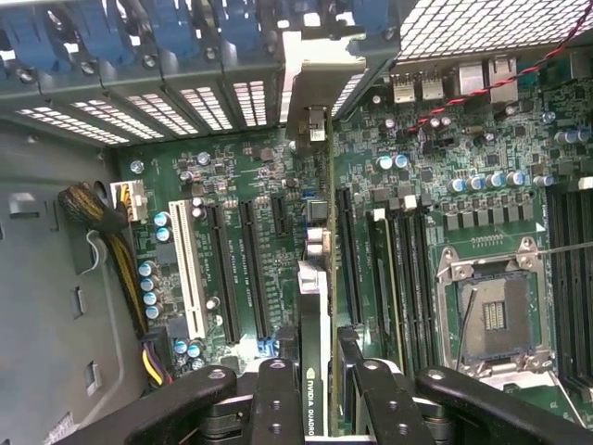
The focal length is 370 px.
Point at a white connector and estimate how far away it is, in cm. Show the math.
Location: (180, 209)
Edges: (179, 201), (199, 338)
Size in pixels = sqrt((199 - 179)^2 + (338 - 201)^2) = 138 px
Real size ≈ 8.5 cm
Distance from the camera = focal length * real size / size in pixels = 370 * 8.5 / 138 = 22.8 cm
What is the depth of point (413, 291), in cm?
24.3
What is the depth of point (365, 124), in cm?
23.6
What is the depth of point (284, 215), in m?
0.23
